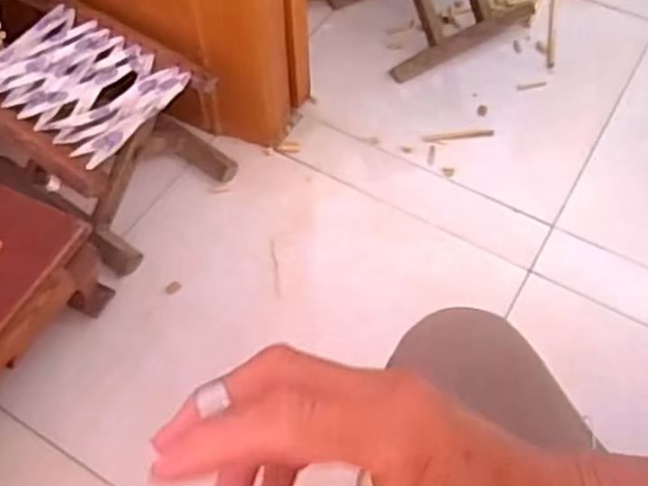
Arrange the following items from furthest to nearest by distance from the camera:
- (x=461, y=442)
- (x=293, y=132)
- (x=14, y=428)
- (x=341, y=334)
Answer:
(x=293, y=132) → (x=341, y=334) → (x=14, y=428) → (x=461, y=442)

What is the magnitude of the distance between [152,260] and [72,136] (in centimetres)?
19.9

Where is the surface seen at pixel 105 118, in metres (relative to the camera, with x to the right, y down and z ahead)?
(-0.255, -0.146, 0.838)

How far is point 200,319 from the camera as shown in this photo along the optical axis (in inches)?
35.52

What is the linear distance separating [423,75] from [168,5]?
0.398 meters

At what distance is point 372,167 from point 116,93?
36.1 centimetres

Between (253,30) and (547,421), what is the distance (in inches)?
24.08

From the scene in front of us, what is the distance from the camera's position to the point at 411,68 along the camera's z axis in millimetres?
1096

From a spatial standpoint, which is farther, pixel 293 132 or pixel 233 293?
pixel 293 132

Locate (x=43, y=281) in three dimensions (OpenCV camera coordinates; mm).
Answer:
(-290, 39, 748)

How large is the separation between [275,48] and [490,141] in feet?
1.130

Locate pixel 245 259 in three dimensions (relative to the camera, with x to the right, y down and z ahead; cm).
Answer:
(-10.1, 2.0, 93.6)

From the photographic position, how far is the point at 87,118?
2.773 ft

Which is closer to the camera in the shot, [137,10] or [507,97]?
[137,10]

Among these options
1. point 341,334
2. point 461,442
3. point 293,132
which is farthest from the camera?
point 293,132

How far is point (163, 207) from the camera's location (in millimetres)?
979

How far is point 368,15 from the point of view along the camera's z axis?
117.5 centimetres

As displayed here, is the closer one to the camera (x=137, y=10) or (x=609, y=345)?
(x=609, y=345)

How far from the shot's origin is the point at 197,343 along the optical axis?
886 millimetres

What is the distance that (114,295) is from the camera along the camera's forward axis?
90.2 cm

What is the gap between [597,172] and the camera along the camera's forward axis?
992 mm

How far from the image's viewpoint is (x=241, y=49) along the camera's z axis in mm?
891

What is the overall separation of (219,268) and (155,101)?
226 millimetres
